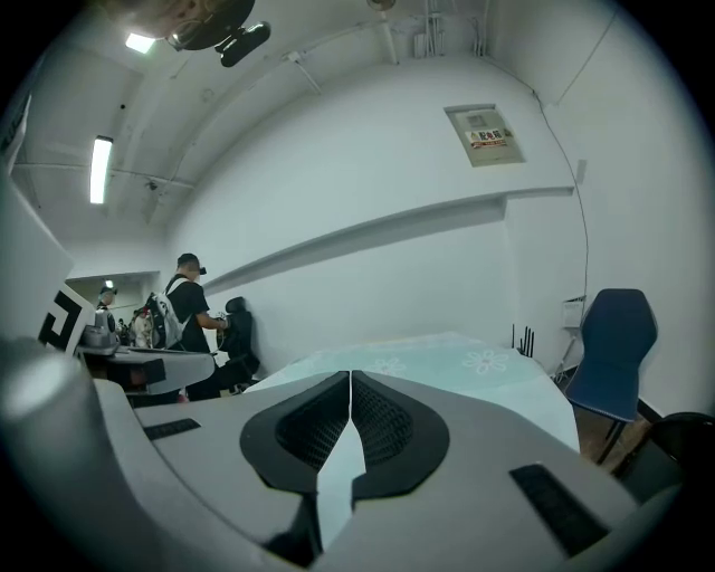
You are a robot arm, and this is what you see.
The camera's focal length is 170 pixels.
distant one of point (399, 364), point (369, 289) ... point (369, 289)
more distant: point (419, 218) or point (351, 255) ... point (351, 255)
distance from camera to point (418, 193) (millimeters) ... 911
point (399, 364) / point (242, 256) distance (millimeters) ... 1598
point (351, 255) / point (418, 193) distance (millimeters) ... 625
